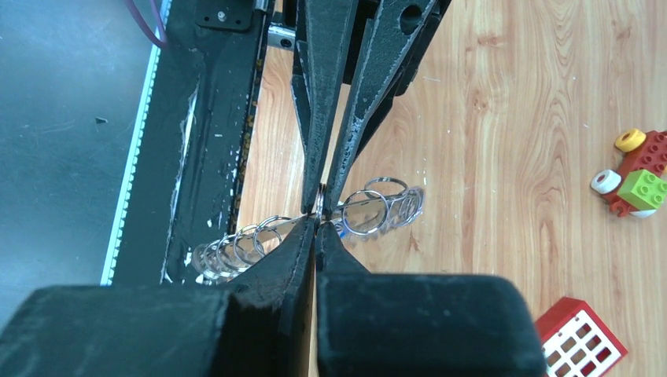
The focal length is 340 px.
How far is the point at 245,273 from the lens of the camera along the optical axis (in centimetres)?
8.8

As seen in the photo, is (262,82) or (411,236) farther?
(262,82)

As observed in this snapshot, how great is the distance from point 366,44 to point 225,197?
12.09 inches

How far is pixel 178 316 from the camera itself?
3.2cm

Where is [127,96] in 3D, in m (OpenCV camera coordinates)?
(-0.246, -0.109, 0.406)

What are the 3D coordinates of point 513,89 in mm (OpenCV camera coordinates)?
(232, -122, 424)

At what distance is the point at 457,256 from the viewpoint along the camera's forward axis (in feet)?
1.261

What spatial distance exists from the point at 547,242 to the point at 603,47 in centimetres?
27.3

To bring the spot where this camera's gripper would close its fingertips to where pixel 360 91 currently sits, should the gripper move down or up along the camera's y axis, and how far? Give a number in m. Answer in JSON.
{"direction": "up", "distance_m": 0.053}

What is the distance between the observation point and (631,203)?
1.211ft

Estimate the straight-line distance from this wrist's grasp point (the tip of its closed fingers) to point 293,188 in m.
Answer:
0.248

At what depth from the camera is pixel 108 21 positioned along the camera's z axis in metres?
0.423

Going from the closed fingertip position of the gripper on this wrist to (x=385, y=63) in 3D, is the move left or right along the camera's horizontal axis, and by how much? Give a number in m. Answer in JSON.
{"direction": "right", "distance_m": 0.026}

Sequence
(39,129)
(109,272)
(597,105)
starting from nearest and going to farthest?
(109,272)
(39,129)
(597,105)

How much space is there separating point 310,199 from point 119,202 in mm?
342

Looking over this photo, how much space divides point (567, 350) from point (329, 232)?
1.159 ft

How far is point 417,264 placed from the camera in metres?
0.382

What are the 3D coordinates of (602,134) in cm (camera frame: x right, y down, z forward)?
(33.9, -6.5, 41.6)

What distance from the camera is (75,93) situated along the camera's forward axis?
405mm

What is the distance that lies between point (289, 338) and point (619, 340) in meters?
0.472

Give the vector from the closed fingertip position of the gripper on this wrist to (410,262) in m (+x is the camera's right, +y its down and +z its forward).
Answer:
(0.098, 0.068, 0.233)

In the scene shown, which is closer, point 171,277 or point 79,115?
point 171,277

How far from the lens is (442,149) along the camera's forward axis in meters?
0.407

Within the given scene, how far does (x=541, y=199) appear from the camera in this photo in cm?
39.9

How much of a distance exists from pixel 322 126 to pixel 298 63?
5.6cm

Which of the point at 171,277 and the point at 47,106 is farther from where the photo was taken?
the point at 47,106

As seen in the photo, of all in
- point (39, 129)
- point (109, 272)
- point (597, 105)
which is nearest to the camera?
point (109, 272)
